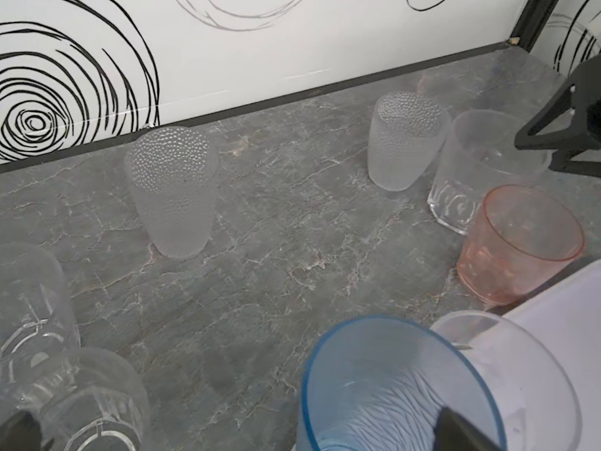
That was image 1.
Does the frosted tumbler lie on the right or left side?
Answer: left
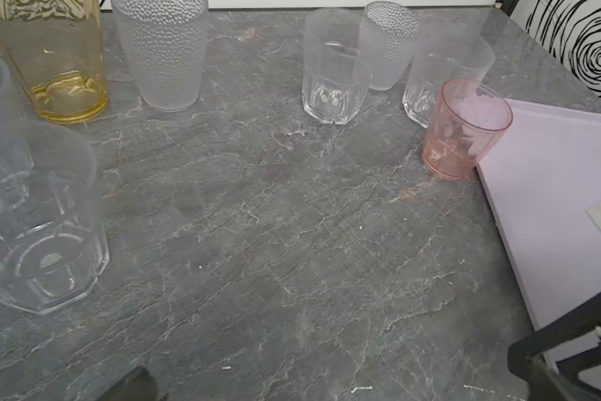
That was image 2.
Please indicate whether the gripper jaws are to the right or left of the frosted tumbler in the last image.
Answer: right
